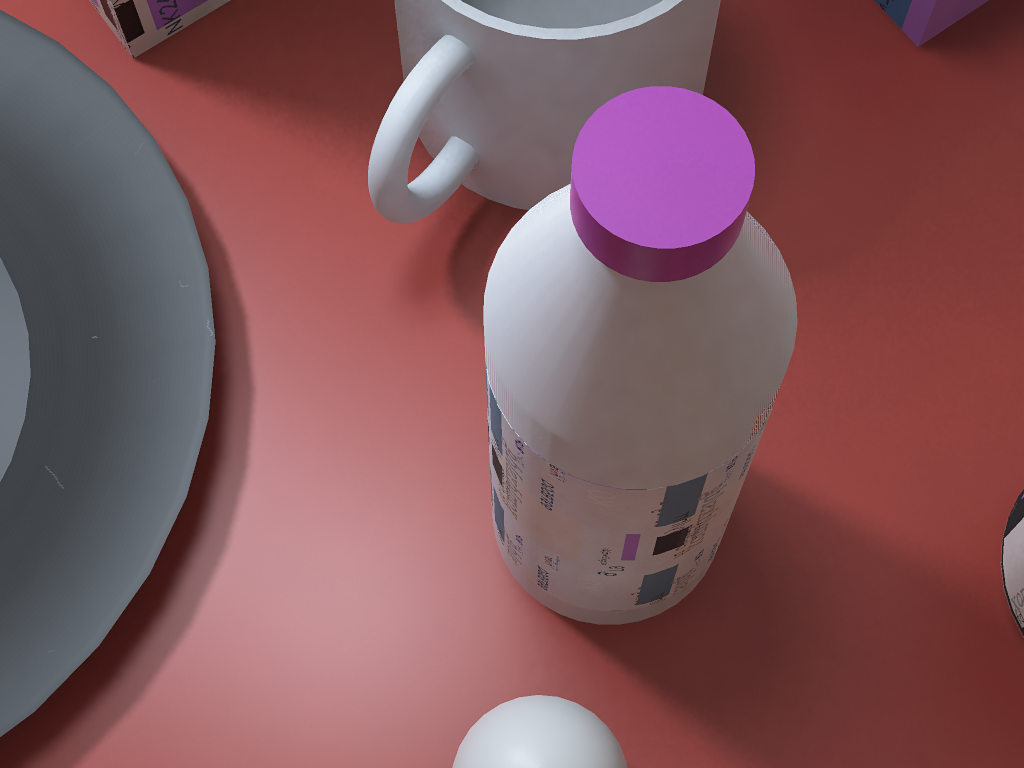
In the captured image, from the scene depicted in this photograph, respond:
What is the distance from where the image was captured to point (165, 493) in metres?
0.45

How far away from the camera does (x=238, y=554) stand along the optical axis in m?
0.46

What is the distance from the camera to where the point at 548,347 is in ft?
1.05

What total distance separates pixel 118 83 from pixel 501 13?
115 millimetres

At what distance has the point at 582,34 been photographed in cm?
41.6

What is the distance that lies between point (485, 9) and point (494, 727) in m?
0.22

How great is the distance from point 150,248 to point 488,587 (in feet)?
0.43

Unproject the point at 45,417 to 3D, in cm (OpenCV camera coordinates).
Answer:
(-12.5, 0.9, 47.1)

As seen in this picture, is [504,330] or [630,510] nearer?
[504,330]

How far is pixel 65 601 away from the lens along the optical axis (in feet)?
1.45

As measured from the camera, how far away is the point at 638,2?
520mm

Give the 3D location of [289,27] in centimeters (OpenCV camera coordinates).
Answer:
(-6.6, -10.6, 52.2)

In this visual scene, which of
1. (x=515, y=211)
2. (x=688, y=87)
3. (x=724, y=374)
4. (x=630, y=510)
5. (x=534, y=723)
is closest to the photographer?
(x=724, y=374)

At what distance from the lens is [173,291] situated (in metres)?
0.47

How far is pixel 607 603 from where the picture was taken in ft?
1.43

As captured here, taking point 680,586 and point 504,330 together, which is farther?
point 680,586

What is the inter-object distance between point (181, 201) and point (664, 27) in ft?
0.47

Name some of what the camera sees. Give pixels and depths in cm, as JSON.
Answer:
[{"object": "mug", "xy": [520, 90], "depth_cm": 43.9}]
